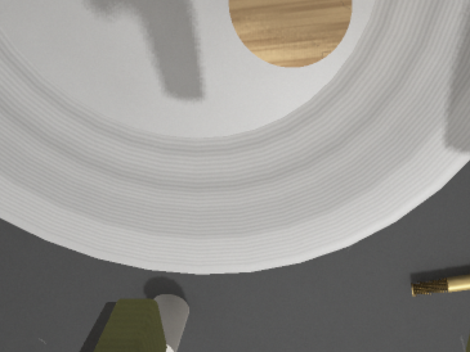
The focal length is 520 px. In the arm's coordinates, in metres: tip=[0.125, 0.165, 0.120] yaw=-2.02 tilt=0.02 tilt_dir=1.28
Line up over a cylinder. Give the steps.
Cylinder: at (291, 9)
Where the gripper would land: (320, 182)
Error right in the image ~ -0.005 m
Error up in the image ~ 0.062 m
Image right, in the arm's axes = (cos(yaw), sin(yaw)) = (cos(-2.02), sin(-2.02)) = (-0.434, -0.901)
Image up, in the arm's axes = (-sin(yaw), cos(yaw)) = (0.901, -0.434)
Move = error right * image right + error up * image up = -0.005 * (-0.434, -0.901) + 0.062 * (0.901, -0.434) = (0.058, -0.022) m
Target = tip + move = (0.125, 0.165) + (0.058, -0.022) = (0.183, 0.143) m
Distance to move = sqrt(0.058**2 + (-0.022)**2) = 0.062 m
Lined up already (within 0.02 m)? 0.062 >= 0.02, so no
